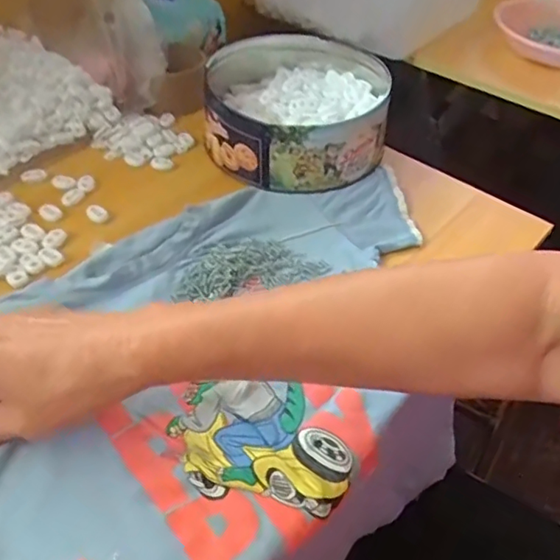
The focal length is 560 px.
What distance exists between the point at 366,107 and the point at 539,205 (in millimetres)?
516

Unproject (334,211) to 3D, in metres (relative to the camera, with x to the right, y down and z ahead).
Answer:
(0.050, -0.063, 0.518)

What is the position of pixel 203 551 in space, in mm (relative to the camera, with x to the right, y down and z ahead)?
(-42, 149, 309)

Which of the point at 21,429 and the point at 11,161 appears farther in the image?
the point at 11,161

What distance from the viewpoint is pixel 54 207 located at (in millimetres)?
503

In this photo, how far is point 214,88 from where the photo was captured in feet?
2.029

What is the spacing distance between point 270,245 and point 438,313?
0.699 feet

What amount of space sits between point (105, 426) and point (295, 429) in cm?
12.1

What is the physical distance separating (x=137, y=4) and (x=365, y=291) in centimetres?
40.4

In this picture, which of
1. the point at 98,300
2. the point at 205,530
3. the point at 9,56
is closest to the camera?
the point at 205,530

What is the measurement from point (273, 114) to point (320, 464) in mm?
368

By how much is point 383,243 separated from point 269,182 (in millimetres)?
127

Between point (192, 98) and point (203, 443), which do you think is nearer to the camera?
point (203, 443)

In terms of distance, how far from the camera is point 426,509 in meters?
0.456

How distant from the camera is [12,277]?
0.443m

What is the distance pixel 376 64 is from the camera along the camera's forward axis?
1.960 ft

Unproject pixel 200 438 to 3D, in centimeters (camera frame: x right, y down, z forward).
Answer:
(-5.0, 10.0, 35.6)

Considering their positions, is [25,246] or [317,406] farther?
[25,246]

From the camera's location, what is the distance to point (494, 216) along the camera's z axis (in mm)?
539

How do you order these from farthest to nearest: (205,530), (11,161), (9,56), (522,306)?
(9,56) → (11,161) → (205,530) → (522,306)

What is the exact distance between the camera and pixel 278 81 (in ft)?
2.018

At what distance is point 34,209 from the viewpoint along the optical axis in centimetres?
50.0

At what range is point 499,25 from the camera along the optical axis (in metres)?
0.760
